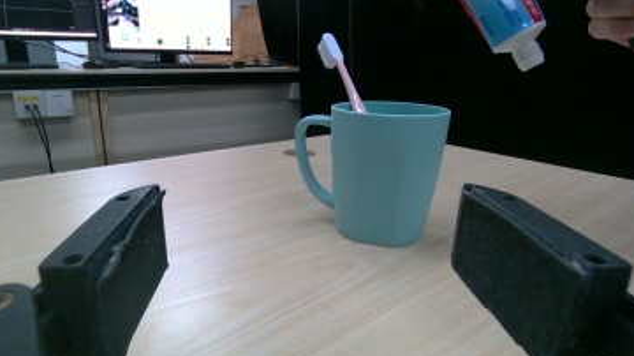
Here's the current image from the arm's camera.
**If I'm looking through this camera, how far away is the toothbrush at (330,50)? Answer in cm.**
33.2 centimetres

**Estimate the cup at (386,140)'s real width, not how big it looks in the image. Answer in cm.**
10.9 centimetres

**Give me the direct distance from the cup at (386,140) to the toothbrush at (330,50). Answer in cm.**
11.7 centimetres

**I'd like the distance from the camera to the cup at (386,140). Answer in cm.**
25.8 centimetres

